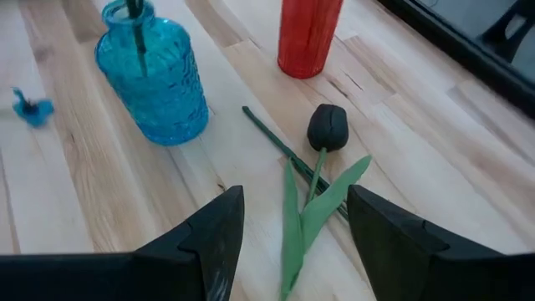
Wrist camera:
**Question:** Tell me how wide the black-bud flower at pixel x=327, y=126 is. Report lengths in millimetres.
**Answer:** 33 millimetres or so.

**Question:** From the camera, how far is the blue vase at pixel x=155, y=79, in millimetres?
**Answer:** About 174 millimetres from the camera.

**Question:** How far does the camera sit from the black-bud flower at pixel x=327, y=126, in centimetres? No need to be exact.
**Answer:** 22 centimetres from the camera.

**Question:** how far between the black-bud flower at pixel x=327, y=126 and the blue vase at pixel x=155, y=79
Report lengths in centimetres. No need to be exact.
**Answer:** Around 13 centimetres.

